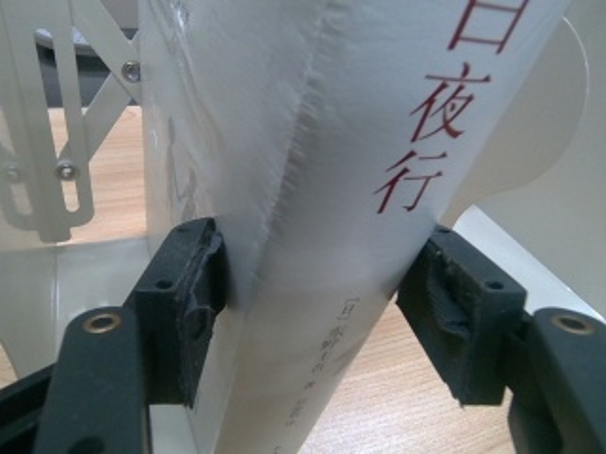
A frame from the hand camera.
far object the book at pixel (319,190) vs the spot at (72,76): The spot at (72,76).
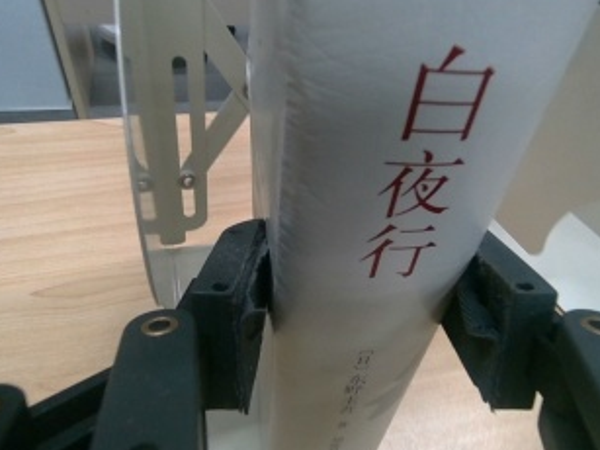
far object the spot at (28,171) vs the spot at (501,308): The spot at (28,171).
